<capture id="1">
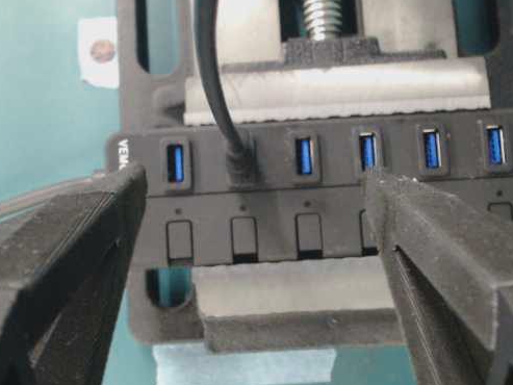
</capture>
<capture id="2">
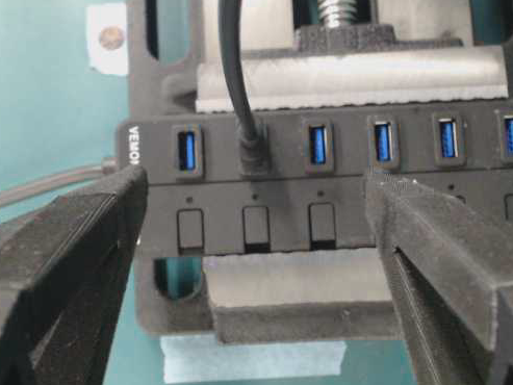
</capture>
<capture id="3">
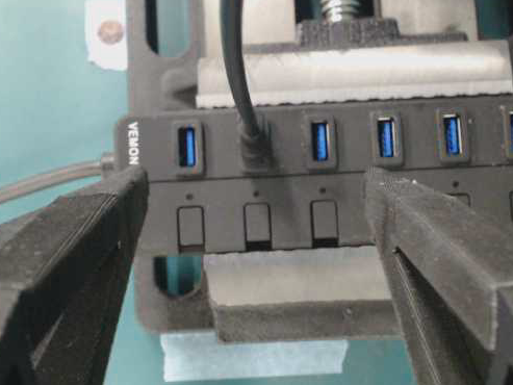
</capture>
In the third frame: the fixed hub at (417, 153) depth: 0.209 meters
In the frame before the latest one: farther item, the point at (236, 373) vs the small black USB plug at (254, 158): the point at (236, 373)
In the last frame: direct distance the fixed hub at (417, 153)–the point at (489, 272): 0.124 meters
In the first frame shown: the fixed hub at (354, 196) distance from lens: 0.214 meters
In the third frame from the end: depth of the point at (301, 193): 0.214 meters
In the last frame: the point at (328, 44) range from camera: 0.219 meters
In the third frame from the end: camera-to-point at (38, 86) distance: 0.273 meters
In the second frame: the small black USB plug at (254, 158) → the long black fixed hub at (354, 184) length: 0.034 meters
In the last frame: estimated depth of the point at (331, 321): 0.211 meters
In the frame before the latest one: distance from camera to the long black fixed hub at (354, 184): 0.211 meters
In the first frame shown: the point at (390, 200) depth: 0.137 meters
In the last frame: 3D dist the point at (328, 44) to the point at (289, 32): 0.025 meters
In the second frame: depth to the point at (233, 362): 0.257 meters
